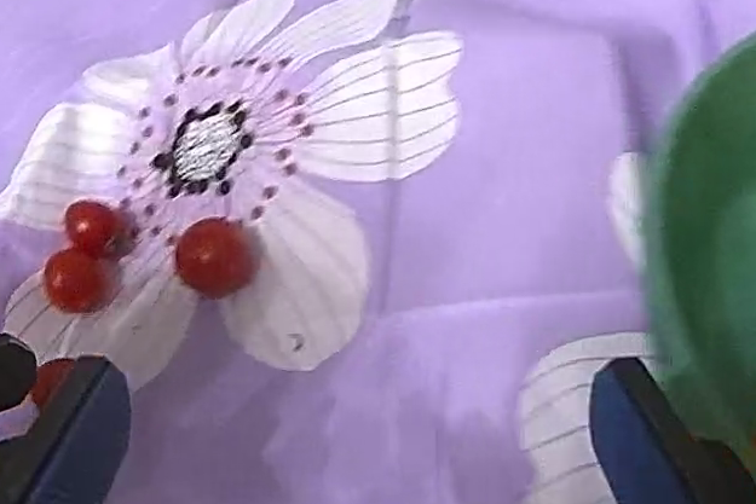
**Not the length, the width: how wide is the dark red tomato at 213,254?
A) 0.06 m
B) 0.03 m
C) 0.02 m
D) 0.01 m**
B

